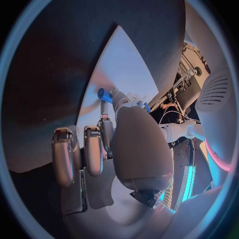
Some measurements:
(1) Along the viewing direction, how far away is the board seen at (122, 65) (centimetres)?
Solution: About 9 cm.
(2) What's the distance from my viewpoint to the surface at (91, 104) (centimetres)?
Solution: About 12 cm.
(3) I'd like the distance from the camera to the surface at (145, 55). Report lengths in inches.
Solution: About 4 in.
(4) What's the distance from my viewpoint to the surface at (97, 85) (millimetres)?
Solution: About 93 mm.
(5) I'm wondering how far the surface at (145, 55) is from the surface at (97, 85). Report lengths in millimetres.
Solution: About 96 mm.
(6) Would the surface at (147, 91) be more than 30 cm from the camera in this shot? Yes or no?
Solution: No.
